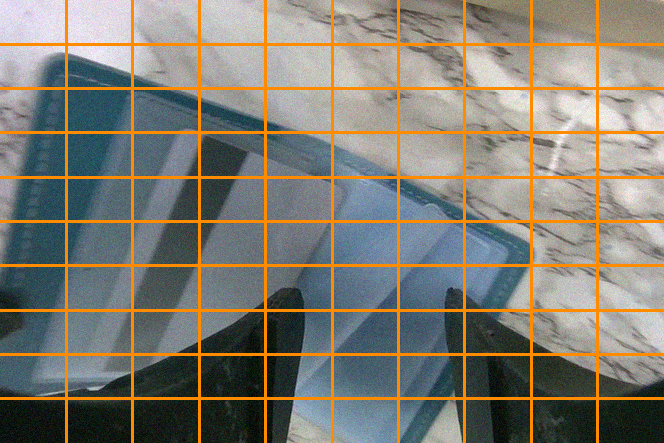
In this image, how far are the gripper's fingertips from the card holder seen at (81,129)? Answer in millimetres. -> approximately 94 millimeters
